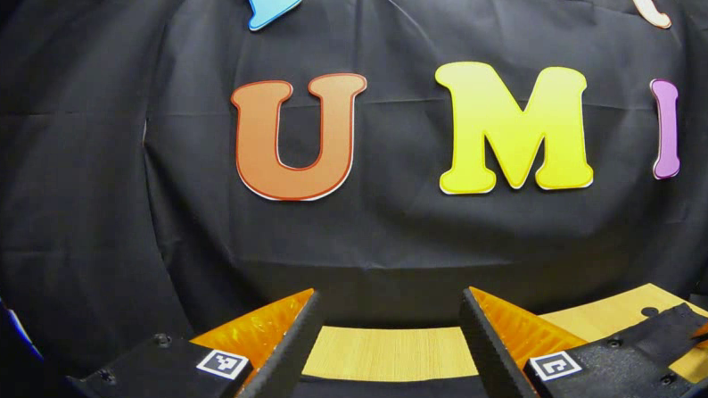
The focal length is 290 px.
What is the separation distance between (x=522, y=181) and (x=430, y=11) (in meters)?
0.462

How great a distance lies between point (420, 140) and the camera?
1.684 feet

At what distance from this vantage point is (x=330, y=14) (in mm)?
529

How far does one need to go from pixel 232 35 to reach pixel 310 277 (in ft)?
2.270

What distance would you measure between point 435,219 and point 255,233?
376 millimetres

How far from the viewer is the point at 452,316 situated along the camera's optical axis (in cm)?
54.9

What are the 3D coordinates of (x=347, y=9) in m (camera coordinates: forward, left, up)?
(0.521, 0.035, 0.489)

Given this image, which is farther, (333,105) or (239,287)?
(239,287)

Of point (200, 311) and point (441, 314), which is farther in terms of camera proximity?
point (200, 311)

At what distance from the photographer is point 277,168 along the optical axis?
0.571 m

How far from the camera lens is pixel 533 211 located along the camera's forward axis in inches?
18.78

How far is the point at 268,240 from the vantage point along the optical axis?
23.05 inches

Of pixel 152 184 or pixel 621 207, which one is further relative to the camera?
pixel 152 184

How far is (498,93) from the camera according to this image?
465 mm

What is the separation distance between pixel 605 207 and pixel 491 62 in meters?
0.438

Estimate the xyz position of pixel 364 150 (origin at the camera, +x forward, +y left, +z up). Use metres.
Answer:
(0.534, -0.018, 0.105)

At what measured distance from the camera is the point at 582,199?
450 mm

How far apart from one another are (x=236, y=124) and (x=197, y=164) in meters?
0.139

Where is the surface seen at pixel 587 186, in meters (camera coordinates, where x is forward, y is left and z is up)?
(0.445, -0.478, 0.022)

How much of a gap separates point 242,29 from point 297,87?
11.04 inches

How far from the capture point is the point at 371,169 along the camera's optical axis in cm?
53.4
